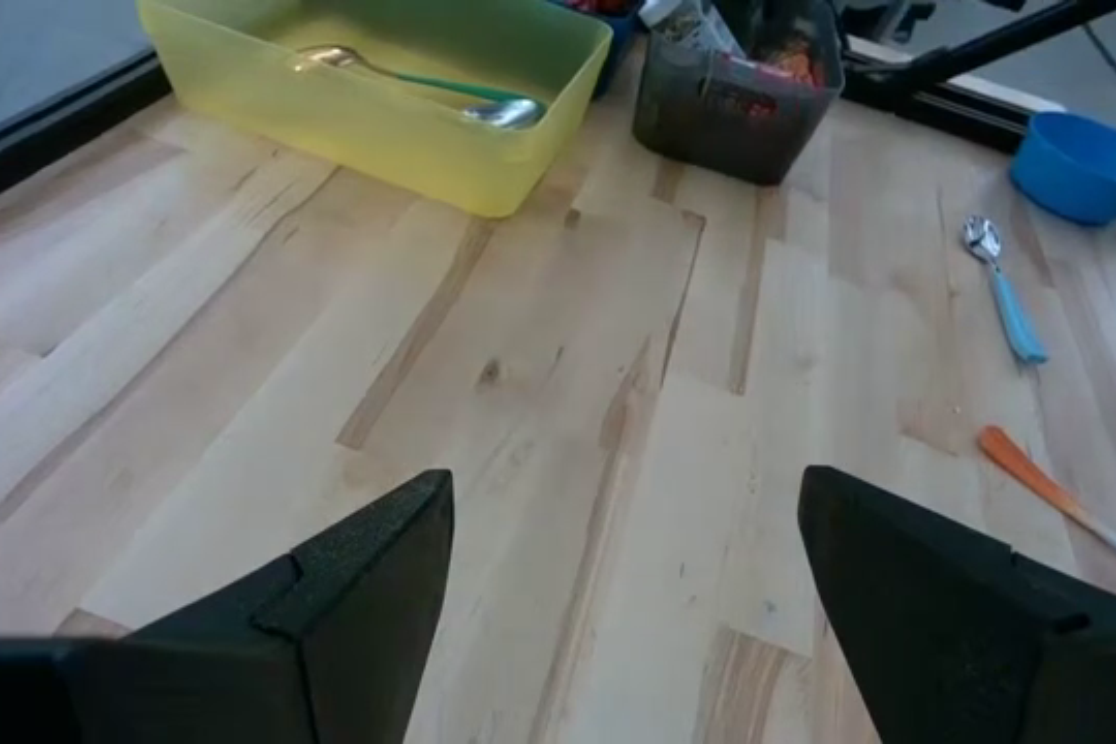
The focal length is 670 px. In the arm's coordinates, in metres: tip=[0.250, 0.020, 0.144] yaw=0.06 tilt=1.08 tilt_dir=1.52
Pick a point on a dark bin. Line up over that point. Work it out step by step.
Dark bin: at (726, 116)
Spot straight below the gripper: (511, 738)
Gap right in the picture ≈ 0.125 m
Gap up in the picture ≈ 0.390 m
Picture right, in the arm's axes = (cos(yaw), sin(yaw)) = (cos(0.06), sin(0.06)) = (0.998, 0.060)
Picture up, in the arm's axes = (-sin(yaw), cos(yaw)) = (-0.060, 0.998)
Move = gap right × picture right + gap up × picture up = 0.125 × (0.998, 0.060) + 0.390 × (-0.060, 0.998) = (0.101, 0.397) m
Target = tip + move = (0.250, 0.020) + (0.101, 0.397) = (0.351, 0.417) m
Length of the move = √(0.101² + 0.397²) = 0.410 m
Already lined up (within 0.02 m)? 0.410 ≥ 0.02, so no
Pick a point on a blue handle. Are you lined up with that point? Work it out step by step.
Blue handle: at (1026, 344)
Spot straight below the gripper: (511, 738)
Gap right in the picture ≈ 0.315 m
Gap up in the picture ≈ 0.236 m
Picture right, in the arm's axes = (cos(yaw), sin(yaw)) = (cos(0.06), sin(0.06)) = (0.998, 0.060)
Picture up, in the arm's axes = (-sin(yaw), cos(yaw)) = (-0.060, 0.998)
Move = gap right × picture right + gap up × picture up = 0.315 × (0.998, 0.060) + 0.236 × (-0.060, 0.998) = (0.300, 0.254) m
Target = tip + move = (0.250, 0.020) + (0.300, 0.254) = (0.550, 0.274) m
Length of the move = √(0.300² + 0.254²) = 0.393 m
Lined up (within 0.02 m)? 0.393 ≥ 0.02, so no
